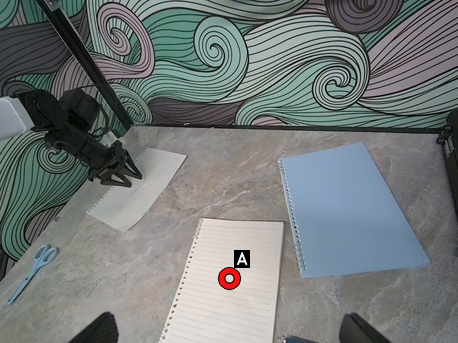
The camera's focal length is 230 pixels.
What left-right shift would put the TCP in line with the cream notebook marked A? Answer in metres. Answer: right: 0.006 m
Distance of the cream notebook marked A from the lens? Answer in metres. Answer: 0.402 m
